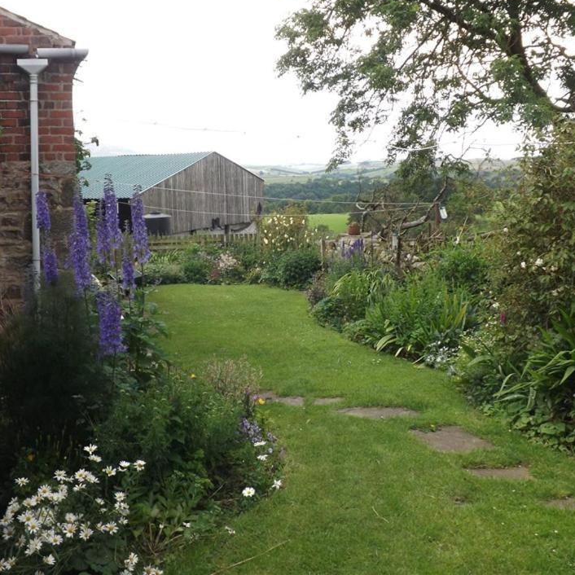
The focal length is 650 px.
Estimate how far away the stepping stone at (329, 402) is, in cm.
638.5
